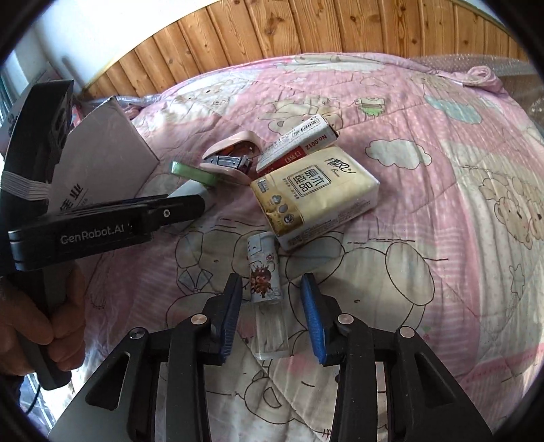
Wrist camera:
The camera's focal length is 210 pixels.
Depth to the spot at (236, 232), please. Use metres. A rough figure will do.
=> 0.16
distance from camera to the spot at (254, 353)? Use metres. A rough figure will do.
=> 0.11
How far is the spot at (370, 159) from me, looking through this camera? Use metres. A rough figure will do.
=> 0.16
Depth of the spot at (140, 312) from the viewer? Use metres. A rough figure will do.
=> 0.14
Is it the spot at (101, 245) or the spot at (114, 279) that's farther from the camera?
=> spot at (114, 279)
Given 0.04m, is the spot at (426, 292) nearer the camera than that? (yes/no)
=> No.
